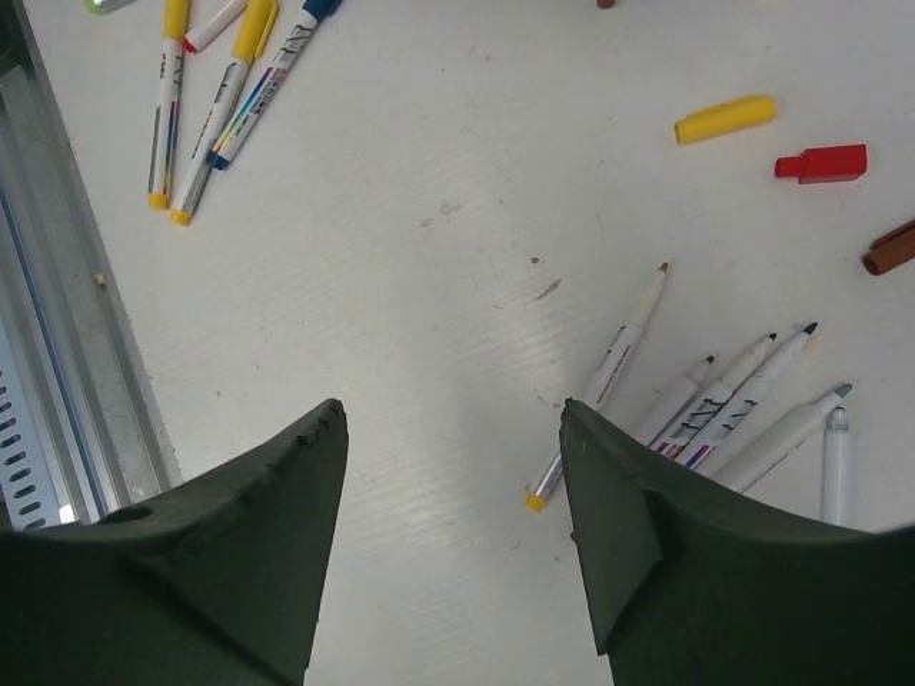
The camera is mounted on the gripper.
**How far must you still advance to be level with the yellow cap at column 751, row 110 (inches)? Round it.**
6 inches

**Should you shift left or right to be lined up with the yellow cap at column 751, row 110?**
right

